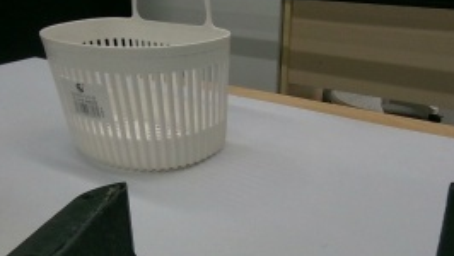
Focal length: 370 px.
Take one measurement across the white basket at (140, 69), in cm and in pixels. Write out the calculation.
Actual span ≈ 13.9 cm
Edge pixels: (62, 100), (230, 48)
Span in the image = √((230 - 62)² + (100 - 48)²) = 176 px
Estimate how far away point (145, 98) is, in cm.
26.8
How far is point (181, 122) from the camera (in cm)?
28.6
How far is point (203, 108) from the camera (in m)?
0.295
